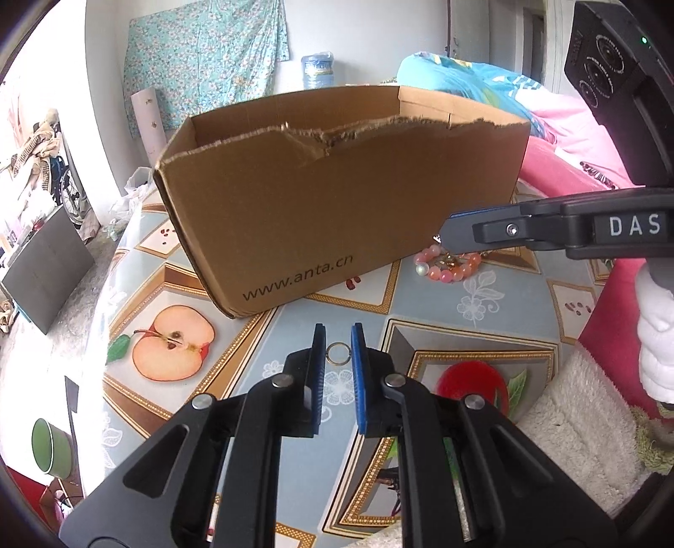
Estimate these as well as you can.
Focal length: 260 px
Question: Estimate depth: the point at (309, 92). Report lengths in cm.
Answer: 27.4

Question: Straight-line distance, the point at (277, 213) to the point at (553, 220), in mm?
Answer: 125

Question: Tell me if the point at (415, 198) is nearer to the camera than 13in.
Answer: yes

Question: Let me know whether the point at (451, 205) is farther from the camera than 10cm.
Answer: yes

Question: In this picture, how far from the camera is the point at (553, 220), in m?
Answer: 0.070

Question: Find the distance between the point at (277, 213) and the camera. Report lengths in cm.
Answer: 12.8

